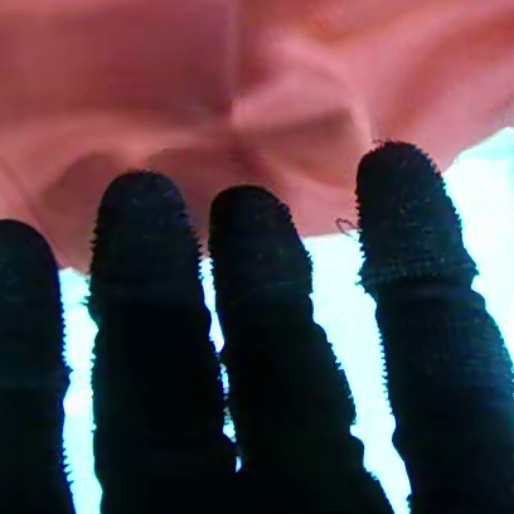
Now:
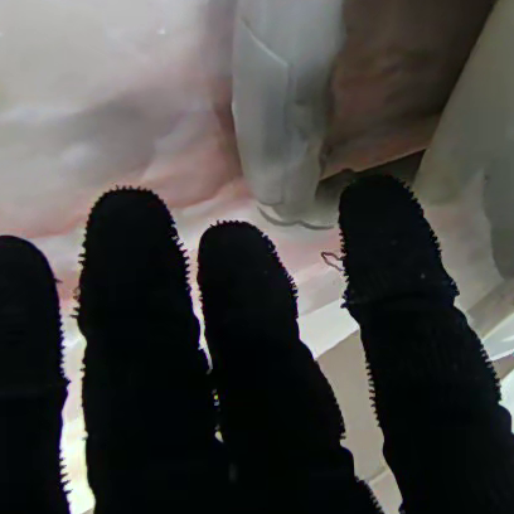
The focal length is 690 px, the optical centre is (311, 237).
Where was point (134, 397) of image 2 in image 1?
on the gripper
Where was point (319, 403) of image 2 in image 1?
on the gripper
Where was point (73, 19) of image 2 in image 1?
out of view
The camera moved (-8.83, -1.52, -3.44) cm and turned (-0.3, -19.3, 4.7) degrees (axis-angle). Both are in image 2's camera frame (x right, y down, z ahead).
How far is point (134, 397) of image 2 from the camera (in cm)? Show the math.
Same point in image 1: it moves with the camera, so can't triangulate
Estimated depth ≈ 9.7 cm
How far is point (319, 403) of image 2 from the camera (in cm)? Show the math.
Same point in image 1: it moves with the camera, so can't triangulate
Estimated depth ≈ 11.1 cm
